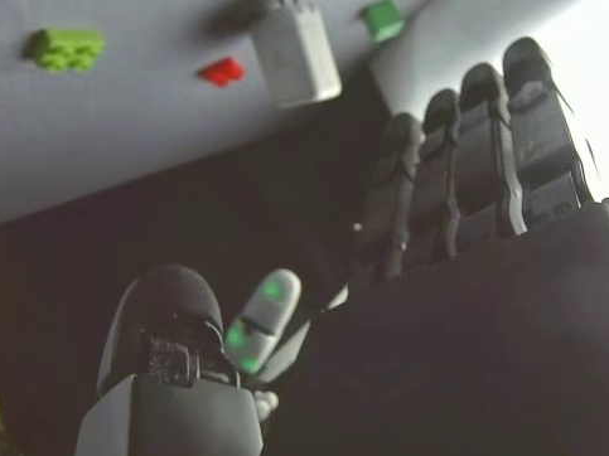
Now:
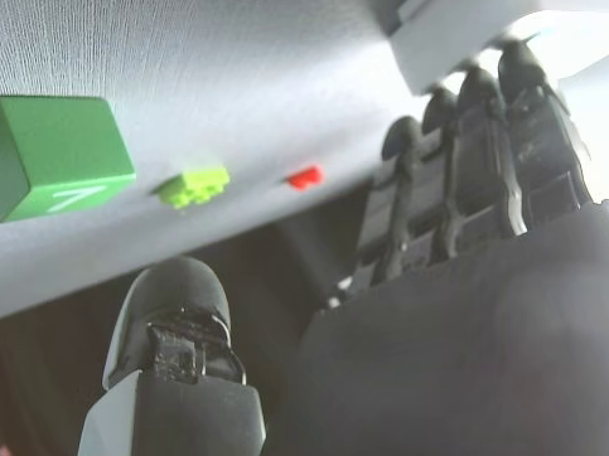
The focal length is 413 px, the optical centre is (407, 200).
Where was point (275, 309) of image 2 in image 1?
[237, 233]
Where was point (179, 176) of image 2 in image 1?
[43, 32]
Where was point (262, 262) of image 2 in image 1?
[220, 189]
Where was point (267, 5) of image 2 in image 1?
out of view
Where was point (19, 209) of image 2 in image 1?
out of view
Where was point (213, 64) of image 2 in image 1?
out of view
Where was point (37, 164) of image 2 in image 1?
out of view
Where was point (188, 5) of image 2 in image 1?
out of view
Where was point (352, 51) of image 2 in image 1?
out of view
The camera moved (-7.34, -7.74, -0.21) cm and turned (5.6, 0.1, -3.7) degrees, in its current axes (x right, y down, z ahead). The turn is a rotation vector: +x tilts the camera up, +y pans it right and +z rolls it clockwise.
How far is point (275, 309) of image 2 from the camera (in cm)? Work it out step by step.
Match in image 1: (237, 233)
Lens distortion: small
Without the rotation = (237, 233) rotated by (-5.6, -0.1, 3.7) degrees = (231, 263)
Disparity in y = 263 - 309 = -46 px
Pixels from centre = 263 - 200 = 63 px
Depth = (focal length × move down - pixels from centre × move ahead) / disparity = (413 × (-7.74) - 63 × (-0.21)) / (-46) = (-3196.62 - (-13.23)) / (-46) = -3183.39 / (-46) = 69.2 cm
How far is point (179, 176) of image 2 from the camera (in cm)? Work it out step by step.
Match in image 1: (43, 32)
Lens distortion: too large to triangulate
Estimated depth ≈ 26.1 cm
